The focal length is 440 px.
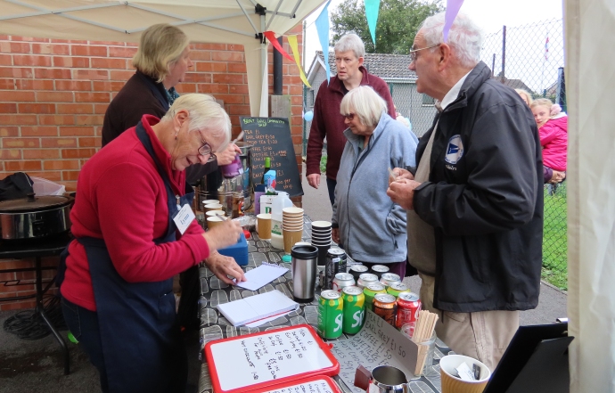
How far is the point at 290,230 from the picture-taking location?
2.32m

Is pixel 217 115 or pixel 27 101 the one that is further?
pixel 27 101

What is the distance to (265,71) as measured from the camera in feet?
12.4

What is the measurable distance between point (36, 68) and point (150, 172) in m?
2.91

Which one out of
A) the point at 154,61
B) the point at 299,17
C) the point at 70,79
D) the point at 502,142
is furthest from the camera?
the point at 70,79

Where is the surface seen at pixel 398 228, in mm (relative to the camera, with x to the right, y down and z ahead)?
(526, 185, 2529)

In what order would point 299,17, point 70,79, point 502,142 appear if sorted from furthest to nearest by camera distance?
1. point 70,79
2. point 299,17
3. point 502,142

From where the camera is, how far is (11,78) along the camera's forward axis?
3.59 m

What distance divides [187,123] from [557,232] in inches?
240

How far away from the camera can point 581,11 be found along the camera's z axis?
0.72 metres

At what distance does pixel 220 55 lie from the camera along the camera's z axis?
158 inches

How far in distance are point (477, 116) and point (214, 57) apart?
118 inches

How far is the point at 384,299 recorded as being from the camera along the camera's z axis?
1.40 m

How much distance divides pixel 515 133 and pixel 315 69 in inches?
879

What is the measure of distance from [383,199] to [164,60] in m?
1.51

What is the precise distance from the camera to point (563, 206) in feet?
20.2

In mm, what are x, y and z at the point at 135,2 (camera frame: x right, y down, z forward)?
(-1251, -1410, 3189)

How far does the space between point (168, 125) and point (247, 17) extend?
6.88 feet

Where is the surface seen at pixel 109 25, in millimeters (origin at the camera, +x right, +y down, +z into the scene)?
(-1497, -1292, 3318)

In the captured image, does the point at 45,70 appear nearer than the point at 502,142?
No

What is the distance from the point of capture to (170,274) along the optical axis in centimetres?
158

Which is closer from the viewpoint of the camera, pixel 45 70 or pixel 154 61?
pixel 154 61

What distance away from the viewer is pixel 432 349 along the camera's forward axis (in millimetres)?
1256
